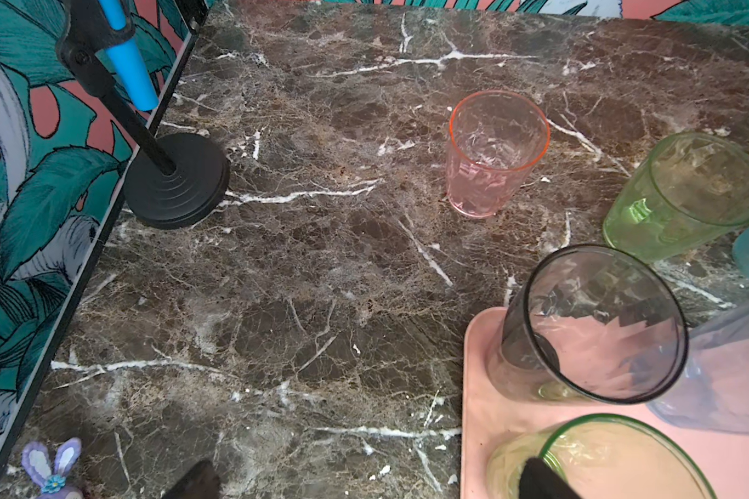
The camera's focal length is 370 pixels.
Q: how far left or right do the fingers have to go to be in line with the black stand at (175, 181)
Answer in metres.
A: 0.198m left
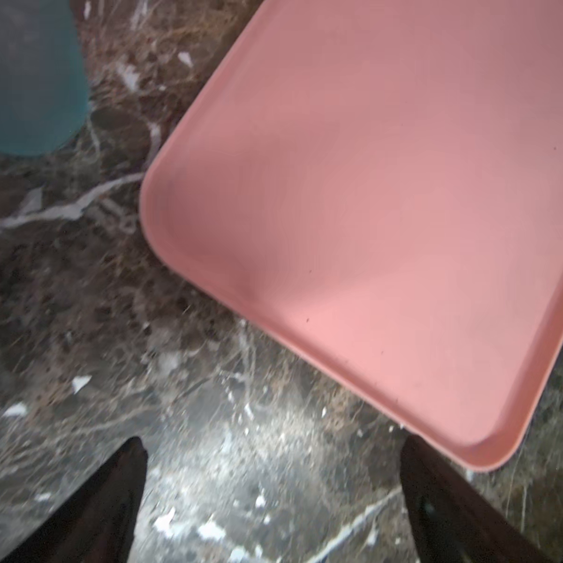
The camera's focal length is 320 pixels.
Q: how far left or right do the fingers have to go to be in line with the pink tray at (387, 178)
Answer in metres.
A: 0.076m right
